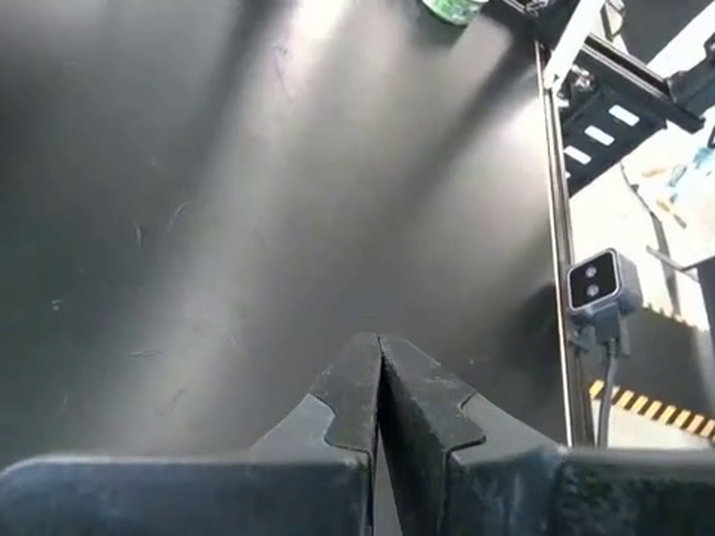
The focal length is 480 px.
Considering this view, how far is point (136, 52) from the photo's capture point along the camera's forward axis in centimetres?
33.2

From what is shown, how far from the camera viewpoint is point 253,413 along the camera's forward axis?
0.25m

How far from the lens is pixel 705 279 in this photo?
6.831 feet

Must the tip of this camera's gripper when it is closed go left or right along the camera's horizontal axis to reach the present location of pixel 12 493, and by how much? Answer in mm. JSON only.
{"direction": "left", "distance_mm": 29}

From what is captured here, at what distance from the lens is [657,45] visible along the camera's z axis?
276.0 centimetres

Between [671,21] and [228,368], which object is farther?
[671,21]

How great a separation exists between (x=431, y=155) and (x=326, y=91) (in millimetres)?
104

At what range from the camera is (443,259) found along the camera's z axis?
0.36m

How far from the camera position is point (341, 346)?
289mm

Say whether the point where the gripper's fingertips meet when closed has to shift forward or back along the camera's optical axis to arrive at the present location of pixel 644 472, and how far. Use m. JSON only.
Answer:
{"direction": "back", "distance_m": 0.075}

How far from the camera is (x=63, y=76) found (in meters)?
0.30

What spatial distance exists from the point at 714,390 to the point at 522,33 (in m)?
1.75

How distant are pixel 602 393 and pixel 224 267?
285mm

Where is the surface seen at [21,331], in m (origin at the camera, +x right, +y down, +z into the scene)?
(-0.158, 0.030, 0.217)

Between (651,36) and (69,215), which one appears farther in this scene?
(651,36)

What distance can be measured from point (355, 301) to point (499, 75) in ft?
1.22

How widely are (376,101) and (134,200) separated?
0.23 meters

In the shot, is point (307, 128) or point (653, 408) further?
point (653, 408)

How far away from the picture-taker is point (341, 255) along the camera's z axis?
0.32 metres

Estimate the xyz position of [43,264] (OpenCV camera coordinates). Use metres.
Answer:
(-0.159, -0.002, 0.236)

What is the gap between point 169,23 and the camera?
1.183 feet

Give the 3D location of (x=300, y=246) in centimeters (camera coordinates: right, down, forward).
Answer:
(-3.8, -1.4, 31.1)

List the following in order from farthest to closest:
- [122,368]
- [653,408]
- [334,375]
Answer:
1. [653,408]
2. [122,368]
3. [334,375]

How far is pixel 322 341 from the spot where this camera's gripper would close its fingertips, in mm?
179

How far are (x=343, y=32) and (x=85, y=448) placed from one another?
40.8cm

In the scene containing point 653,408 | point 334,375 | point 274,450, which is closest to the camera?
point 274,450

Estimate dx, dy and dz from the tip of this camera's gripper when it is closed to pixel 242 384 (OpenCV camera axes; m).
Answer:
(-0.066, 0.042, 0.141)
